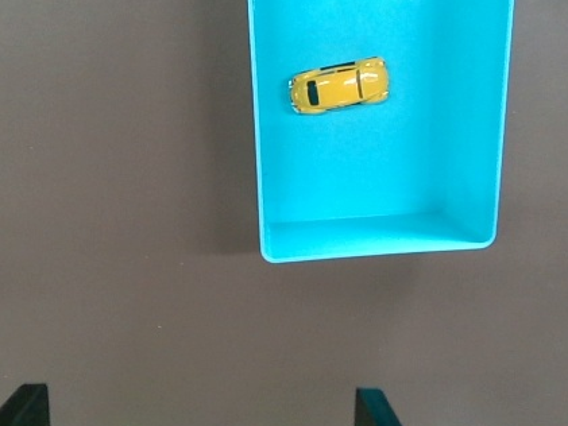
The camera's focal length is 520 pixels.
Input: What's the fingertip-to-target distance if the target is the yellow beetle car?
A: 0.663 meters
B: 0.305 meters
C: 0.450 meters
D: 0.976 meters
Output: C
